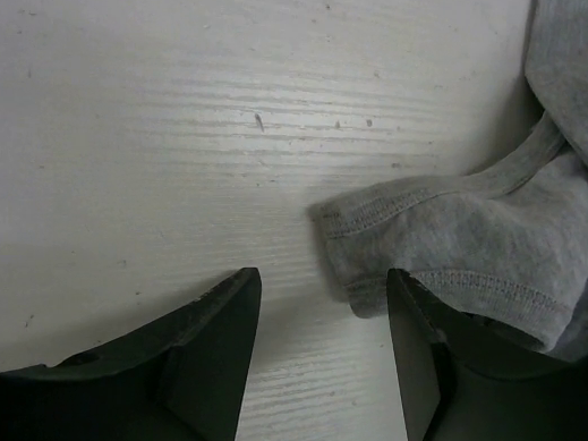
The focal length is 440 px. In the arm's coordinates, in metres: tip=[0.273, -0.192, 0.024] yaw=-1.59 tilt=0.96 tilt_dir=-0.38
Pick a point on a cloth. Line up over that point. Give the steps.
Cloth: pixel (571, 245)
Where the gripper would land: (303, 274)
Error right in the image: about 0.076 m
Error up in the image: about 0.010 m
Image right, in the arm's axes = (cos(yaw), sin(yaw)) = (cos(-1.59), sin(-1.59)) = (-0.019, -1.000)
Image up, in the arm's axes = (-sin(yaw), cos(yaw)) = (1.000, -0.019)
Move = error right * image right + error up * image up = 0.076 * (-0.019, -1.000) + 0.010 * (1.000, -0.019) = (0.009, -0.076) m
Target = tip + move = (0.273, -0.192) + (0.009, -0.076) = (0.282, -0.268) m
Length of the move = sqrt(0.009^2 + (-0.076)^2) = 0.077 m
Lined up before moving (within 0.02 m)? 0.077 >= 0.02, so no
